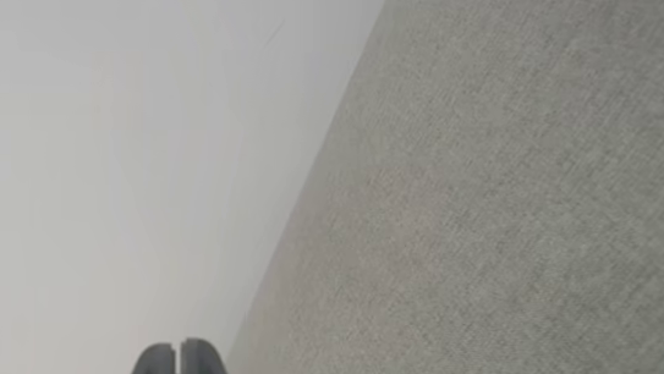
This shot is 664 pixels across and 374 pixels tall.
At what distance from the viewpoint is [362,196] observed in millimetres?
324

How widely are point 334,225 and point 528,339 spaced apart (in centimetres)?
16.2

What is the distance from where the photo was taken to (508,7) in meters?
0.262

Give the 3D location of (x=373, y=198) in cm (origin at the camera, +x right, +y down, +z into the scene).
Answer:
(1.9, 0.7, 31.2)

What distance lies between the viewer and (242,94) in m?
0.540

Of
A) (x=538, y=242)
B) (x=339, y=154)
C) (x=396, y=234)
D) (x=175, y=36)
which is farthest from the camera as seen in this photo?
(x=175, y=36)

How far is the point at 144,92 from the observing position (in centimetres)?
50.1

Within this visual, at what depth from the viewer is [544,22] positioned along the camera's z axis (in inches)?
9.40

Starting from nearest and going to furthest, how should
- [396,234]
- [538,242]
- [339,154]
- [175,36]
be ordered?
[538,242]
[396,234]
[339,154]
[175,36]

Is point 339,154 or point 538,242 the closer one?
point 538,242

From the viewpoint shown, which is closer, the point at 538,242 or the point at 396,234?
the point at 538,242

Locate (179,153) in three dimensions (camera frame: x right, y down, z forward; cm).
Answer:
(-13.4, -3.1, 52.9)

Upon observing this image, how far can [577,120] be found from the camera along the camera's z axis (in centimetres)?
21.0

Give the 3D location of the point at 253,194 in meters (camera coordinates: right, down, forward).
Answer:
(-0.073, 0.008, 0.575)

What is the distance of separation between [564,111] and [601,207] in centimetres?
3.7

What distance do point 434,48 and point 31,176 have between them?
0.353 metres

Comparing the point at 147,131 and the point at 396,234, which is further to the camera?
the point at 147,131

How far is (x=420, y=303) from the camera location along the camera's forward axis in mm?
251

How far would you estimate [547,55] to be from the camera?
23.2cm

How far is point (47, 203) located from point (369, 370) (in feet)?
1.174

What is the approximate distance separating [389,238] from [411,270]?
0.090ft

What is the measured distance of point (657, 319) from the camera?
6.61 inches

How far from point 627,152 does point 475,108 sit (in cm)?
7.7
